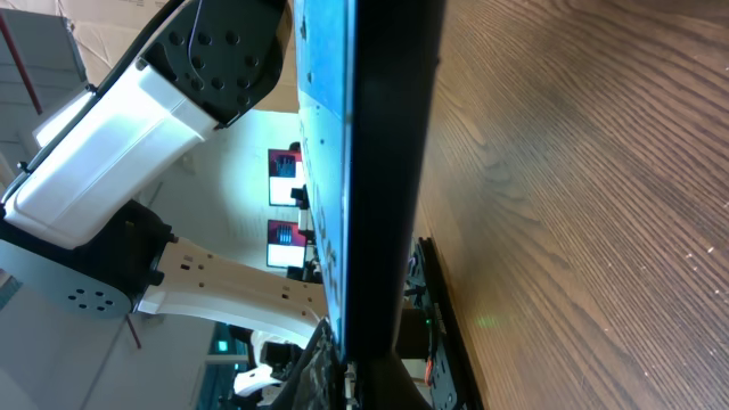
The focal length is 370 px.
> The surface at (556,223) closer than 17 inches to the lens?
Yes
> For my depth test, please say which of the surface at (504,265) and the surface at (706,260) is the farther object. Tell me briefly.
I'd go with the surface at (504,265).
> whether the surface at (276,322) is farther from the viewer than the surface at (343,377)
Yes
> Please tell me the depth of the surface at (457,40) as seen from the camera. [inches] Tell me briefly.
That's 20.6 inches.
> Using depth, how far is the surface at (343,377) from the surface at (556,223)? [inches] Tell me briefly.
The distance is about 10.8 inches.
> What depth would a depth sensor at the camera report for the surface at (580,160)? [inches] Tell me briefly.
Estimated at 10.7 inches.
